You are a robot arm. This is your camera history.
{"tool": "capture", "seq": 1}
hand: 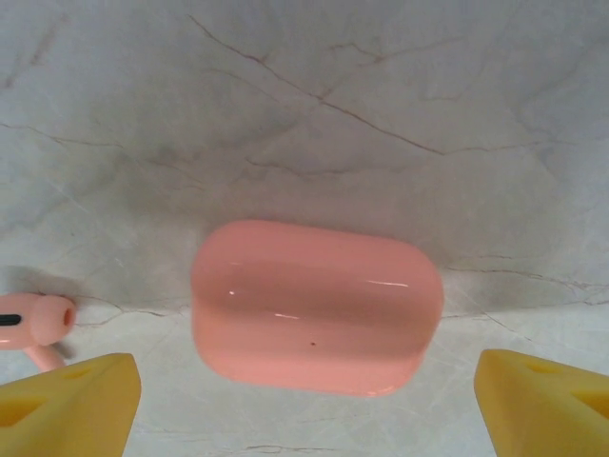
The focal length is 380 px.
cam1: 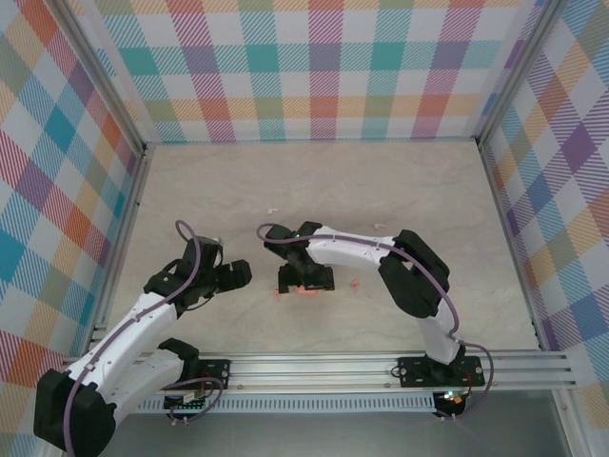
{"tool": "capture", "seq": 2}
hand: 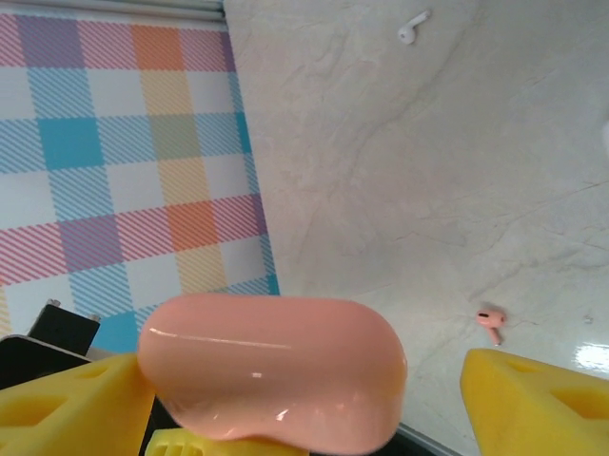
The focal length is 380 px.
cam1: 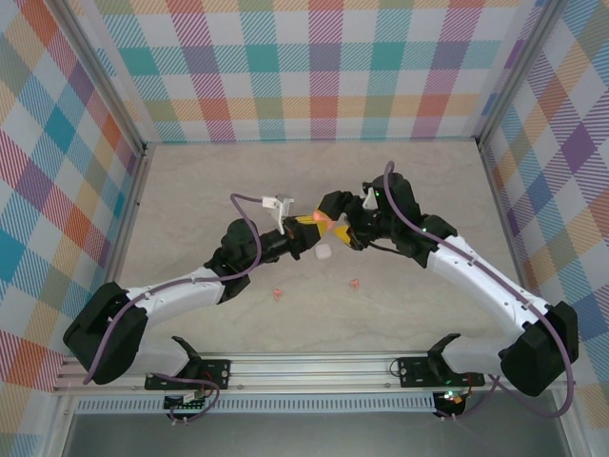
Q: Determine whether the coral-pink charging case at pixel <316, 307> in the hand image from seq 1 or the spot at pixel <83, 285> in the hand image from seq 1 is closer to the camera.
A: The coral-pink charging case at pixel <316, 307> in the hand image from seq 1
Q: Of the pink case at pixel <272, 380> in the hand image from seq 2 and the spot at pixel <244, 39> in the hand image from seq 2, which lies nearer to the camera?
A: The pink case at pixel <272, 380> in the hand image from seq 2
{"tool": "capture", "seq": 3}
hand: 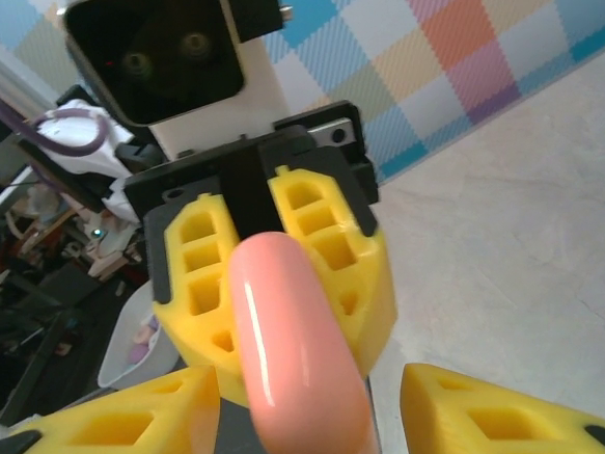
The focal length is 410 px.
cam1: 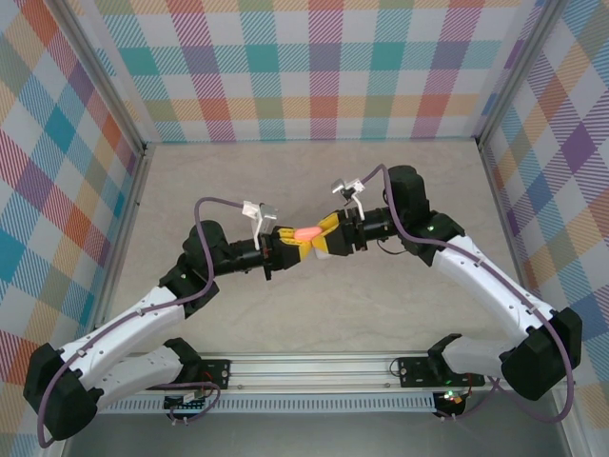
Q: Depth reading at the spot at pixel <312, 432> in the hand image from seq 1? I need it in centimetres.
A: 13.2 cm
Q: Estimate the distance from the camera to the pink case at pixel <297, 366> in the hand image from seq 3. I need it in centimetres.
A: 6.7 cm
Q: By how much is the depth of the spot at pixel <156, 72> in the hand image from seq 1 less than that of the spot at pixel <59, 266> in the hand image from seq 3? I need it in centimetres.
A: 359.1 cm
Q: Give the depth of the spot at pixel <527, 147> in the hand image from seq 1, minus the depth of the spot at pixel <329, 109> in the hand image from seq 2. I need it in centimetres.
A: -38.9 cm
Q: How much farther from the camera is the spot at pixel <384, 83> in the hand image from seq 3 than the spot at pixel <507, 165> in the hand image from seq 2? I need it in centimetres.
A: 37.9 cm
